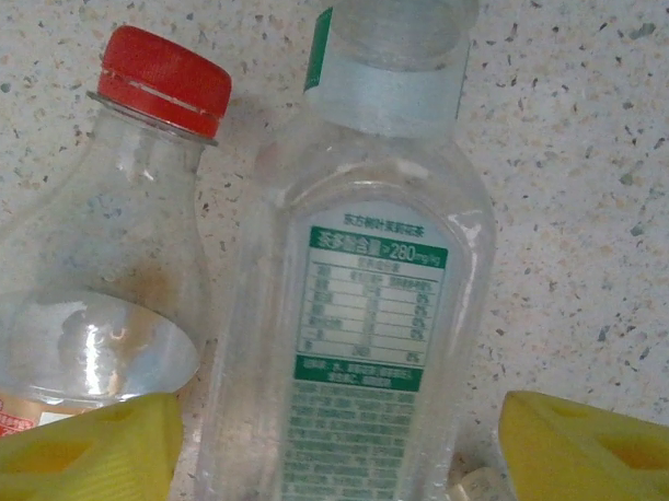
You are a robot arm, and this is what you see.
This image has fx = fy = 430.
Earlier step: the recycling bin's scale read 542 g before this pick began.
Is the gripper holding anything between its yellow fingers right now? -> No, the yellow fingers are open and don't appear to be gripping anything.
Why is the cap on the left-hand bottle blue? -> It isn't blue; the cap on the left-hand bottle is red.
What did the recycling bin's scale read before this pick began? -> 542 g
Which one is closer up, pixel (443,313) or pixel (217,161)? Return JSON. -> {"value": "pixel (443,313)"}
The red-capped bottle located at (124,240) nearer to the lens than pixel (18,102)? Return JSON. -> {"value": true}
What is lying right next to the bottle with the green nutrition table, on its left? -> Another clear plastic bottle
